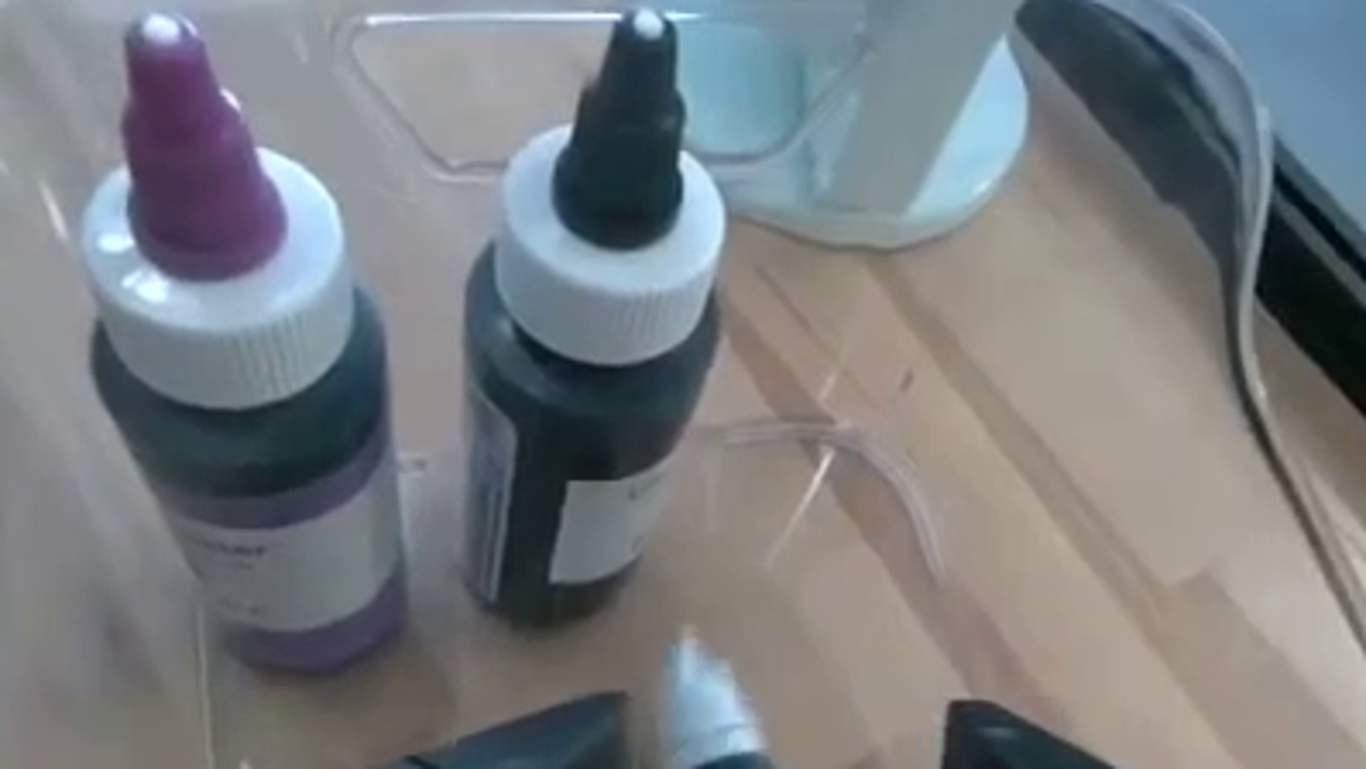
If you faced the camera, which of your ears, right or left, would be nearer to the small bottle at x=238, y=355?
A: right
B: left
A
Which should a helper touch first if told to work through the objects from right to left in this photo, the cap at x=612, y=228 or the small bottle at x=238, y=355?
A: the cap
B: the small bottle
A
Calling sorted(objects, key=lambda o: o.y) on pixel coordinates with y pointing down, which is first, the cap at x=612, y=228 or the small bottle at x=238, y=355?
A: the small bottle
B: the cap
B
